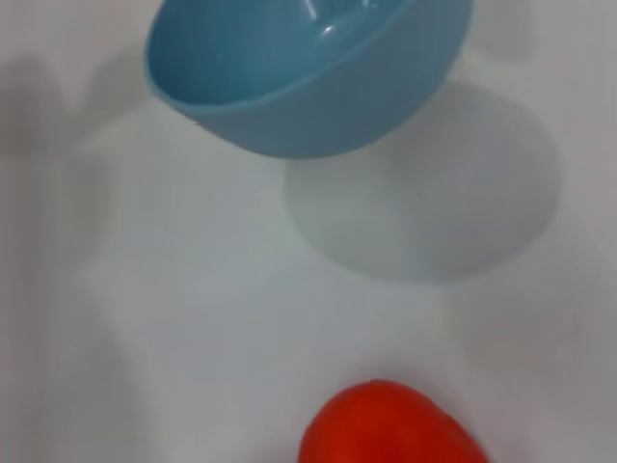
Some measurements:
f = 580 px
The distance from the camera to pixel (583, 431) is 25cm.
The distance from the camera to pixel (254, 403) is 28cm.
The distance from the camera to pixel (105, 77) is 43cm.
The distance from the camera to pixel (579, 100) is 35cm.
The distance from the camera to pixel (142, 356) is 30cm.
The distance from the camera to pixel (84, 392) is 29cm.
